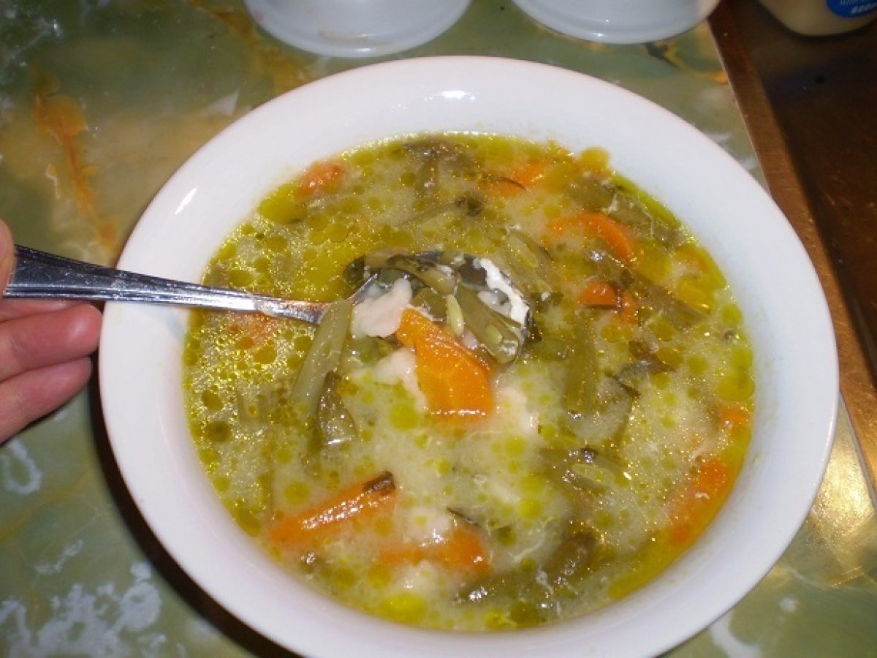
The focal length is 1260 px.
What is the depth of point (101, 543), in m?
0.41
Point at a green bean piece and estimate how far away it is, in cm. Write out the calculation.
Pixel: (321, 356)
Endpoints: (302, 407), (345, 299)
Span in the image = √((345 - 302)² + (407 - 299)²) = 116 px
True span ≈ 3.6 cm
Distance from the camera = focal length · true span / span in the image = 1260 · 3.6 / 116 = 39.1 cm
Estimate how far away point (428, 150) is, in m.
0.43
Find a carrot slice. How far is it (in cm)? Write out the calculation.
Pixel: (336, 512)
Endpoints: (272, 541), (395, 486)
Span in the image = √((395 - 272)² + (541 - 486)²) = 135 px
True span ≈ 3.9 cm
Distance from the camera = focal length · true span / span in the image = 1260 · 3.9 / 135 = 36.4 cm
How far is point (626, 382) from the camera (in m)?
0.39
